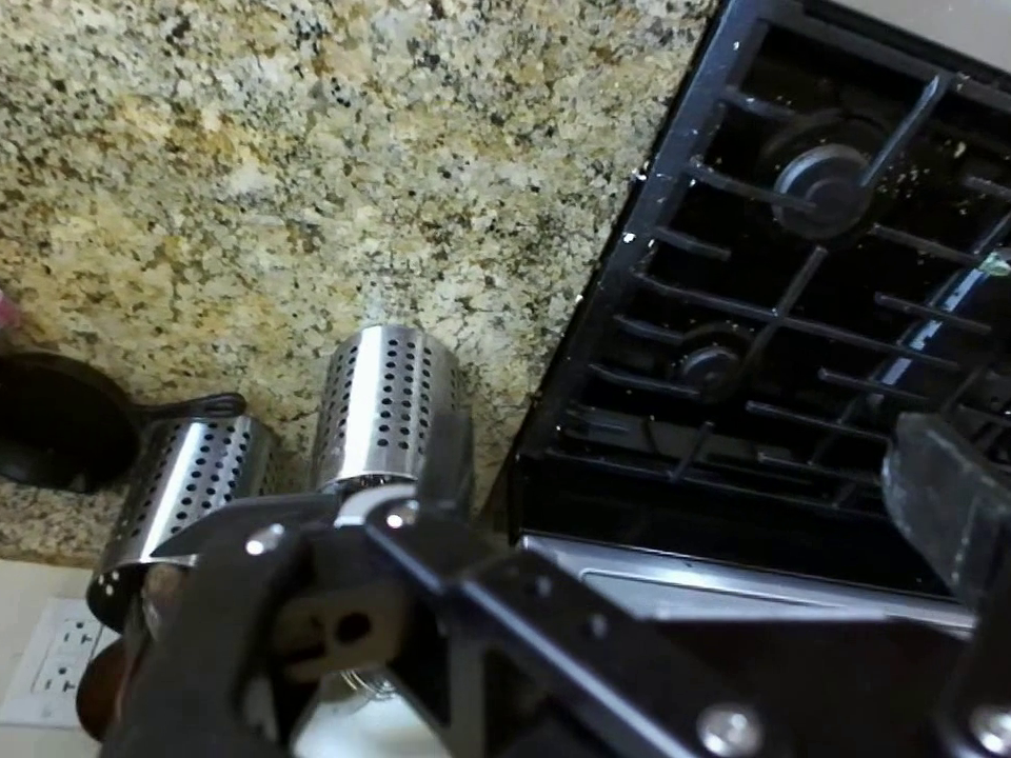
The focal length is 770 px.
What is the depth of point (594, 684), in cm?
7.5
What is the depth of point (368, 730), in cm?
67.3
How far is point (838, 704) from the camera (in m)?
0.082
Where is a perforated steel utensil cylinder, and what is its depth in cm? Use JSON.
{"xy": [205, 464], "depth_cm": 66.4}
